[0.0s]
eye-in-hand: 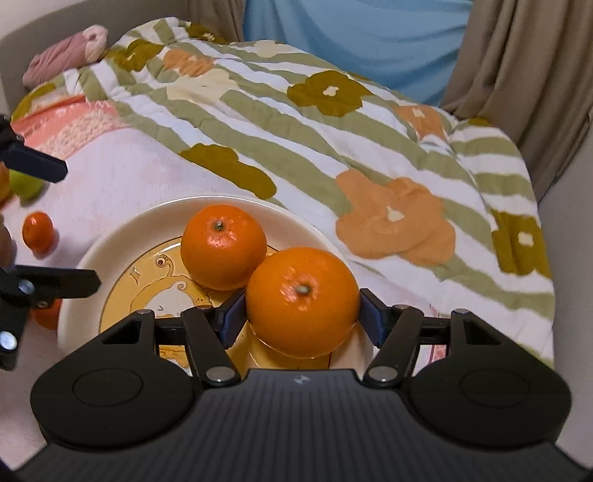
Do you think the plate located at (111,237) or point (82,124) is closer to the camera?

The plate located at (111,237).

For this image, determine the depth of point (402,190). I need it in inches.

About 23 inches.

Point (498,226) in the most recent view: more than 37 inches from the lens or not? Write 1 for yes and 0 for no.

0

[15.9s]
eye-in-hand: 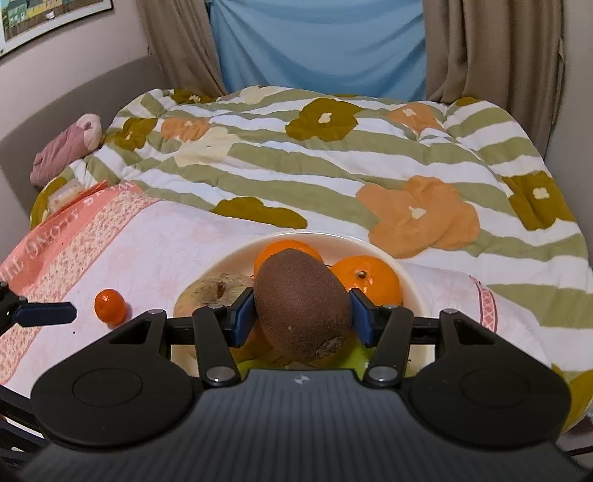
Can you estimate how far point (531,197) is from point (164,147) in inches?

About 48 inches.

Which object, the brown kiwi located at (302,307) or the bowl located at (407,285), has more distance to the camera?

The bowl.

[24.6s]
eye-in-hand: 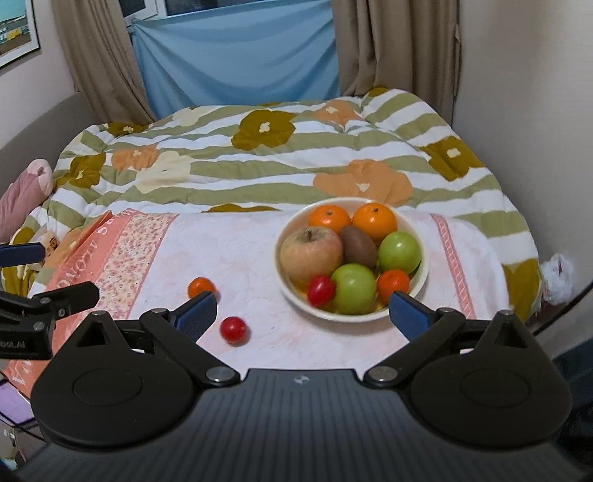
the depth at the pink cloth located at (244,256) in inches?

About 16 inches.

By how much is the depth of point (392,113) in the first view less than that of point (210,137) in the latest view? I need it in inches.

14 inches.

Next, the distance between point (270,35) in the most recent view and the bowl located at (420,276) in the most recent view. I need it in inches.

About 57 inches.

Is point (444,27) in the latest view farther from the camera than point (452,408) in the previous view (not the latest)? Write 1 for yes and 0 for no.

1

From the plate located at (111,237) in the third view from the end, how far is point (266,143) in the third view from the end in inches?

About 20 inches.

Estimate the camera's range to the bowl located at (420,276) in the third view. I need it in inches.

About 12 inches.

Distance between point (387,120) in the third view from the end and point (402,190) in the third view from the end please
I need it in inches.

About 9 inches.

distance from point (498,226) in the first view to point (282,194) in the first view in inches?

About 21 inches.

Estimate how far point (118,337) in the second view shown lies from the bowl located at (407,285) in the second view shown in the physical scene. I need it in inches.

About 7 inches.

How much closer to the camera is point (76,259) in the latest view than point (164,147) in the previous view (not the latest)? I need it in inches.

23 inches.

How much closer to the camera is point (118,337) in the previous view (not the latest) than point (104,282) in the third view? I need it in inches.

12 inches.

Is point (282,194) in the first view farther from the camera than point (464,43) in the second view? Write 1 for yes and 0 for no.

0

